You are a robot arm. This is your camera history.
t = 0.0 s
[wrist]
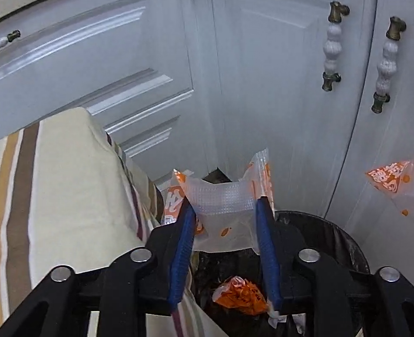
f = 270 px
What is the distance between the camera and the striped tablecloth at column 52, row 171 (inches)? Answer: 9.9 inches
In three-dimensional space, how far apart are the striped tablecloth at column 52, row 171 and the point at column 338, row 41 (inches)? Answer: 13.8 inches
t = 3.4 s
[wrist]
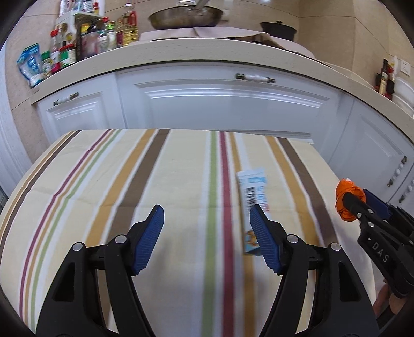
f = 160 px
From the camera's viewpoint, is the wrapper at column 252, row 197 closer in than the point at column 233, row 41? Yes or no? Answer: Yes
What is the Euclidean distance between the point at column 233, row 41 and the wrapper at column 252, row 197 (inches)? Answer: 14.6 inches
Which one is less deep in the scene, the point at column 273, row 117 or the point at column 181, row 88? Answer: The point at column 181, row 88
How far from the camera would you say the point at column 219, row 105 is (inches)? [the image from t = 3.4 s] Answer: 17.4 inches
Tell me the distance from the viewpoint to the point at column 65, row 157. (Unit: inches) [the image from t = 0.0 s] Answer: 10.4 inches
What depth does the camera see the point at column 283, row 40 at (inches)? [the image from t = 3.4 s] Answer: 17.4 inches
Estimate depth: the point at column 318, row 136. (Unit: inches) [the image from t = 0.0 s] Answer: 15.9 inches
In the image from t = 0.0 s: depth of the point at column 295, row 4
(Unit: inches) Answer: 11.9 inches
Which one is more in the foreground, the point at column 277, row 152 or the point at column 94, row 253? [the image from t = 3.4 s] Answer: The point at column 94, row 253
